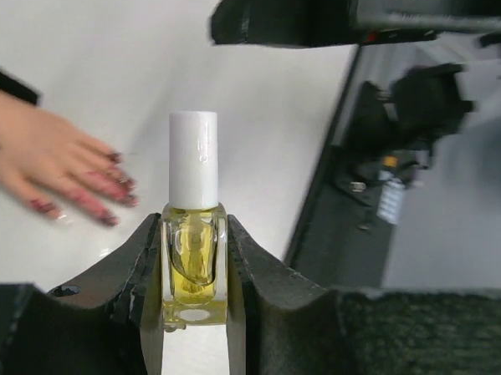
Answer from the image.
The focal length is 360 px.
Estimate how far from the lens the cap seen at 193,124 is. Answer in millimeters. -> Depth: 111 millimeters.
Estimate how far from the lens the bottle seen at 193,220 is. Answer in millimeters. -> Depth: 116 millimeters.
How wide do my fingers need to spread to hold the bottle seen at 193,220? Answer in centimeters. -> About 2 centimeters, judging by the image.
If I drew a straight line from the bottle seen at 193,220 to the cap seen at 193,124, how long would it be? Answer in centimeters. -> It's about 3 centimeters.
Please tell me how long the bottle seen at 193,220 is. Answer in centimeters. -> I'd guess 7 centimeters.
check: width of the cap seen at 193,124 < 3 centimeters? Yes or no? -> Yes.
